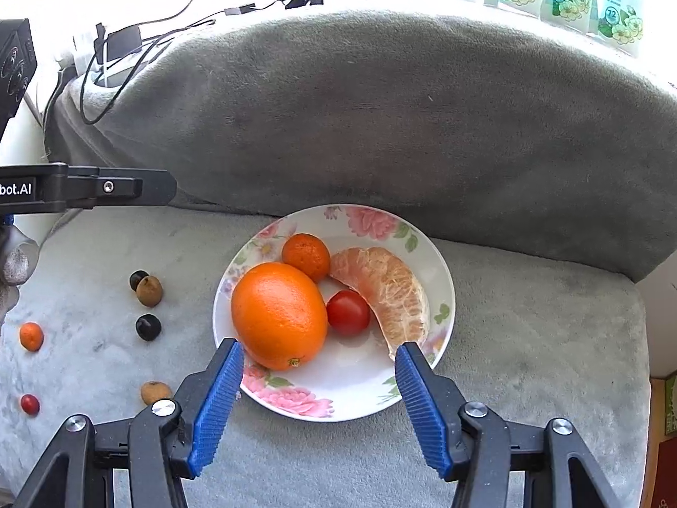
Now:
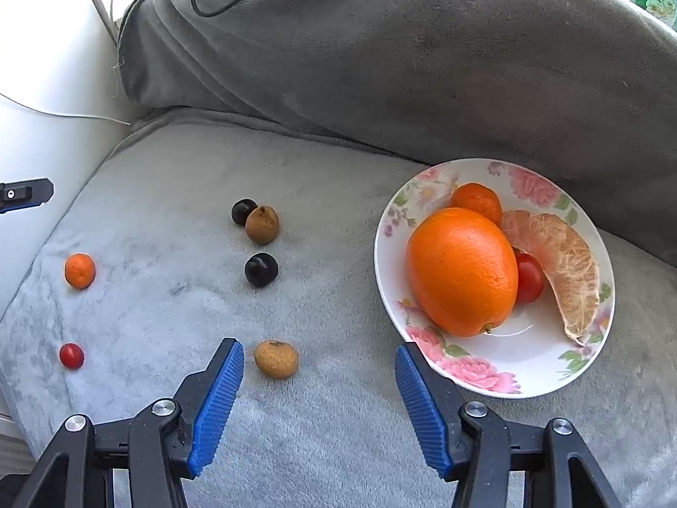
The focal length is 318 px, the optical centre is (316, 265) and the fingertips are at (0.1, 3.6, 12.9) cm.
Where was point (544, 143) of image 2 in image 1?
[374, 179]
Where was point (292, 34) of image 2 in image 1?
[149, 132]
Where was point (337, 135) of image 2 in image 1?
[212, 202]
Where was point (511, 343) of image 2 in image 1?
[343, 371]
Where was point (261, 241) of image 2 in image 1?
[150, 304]
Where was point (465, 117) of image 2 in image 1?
[297, 172]
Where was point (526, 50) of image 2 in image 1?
[323, 101]
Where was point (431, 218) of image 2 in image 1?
[246, 274]
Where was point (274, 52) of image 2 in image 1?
[146, 145]
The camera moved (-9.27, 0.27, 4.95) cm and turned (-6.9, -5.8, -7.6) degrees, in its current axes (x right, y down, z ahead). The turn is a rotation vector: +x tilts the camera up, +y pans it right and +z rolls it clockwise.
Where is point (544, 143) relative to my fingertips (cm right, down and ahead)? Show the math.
Match in image 1: (374, 179)
Lens distortion: too large to triangulate
Estimated depth ≈ 18.2 cm
Right of the camera ≈ 17.4 cm
Down from the camera ≈ -9.3 cm
From the fingertips = (right, down, depth) - fingertips = (17.4, -9.3, 18.2) - (0.1, 3.6, 12.9) = (17.3, -12.9, 5.3) cm
Would closing now pinch that exact spot? no
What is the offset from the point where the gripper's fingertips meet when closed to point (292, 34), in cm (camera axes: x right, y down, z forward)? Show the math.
Match in image 1: (149, 132)
Lens distortion: too large to triangulate
Estimated depth ≈ 19.5 cm
Right of the camera ≈ -1.8 cm
Down from the camera ≈ -17.7 cm
From the fingertips = (right, down, depth) - fingertips = (-1.8, -17.7, 19.5) - (0.1, 3.6, 12.9) = (-1.9, -21.3, 6.6) cm
Would closing now pinch that exact spot? no
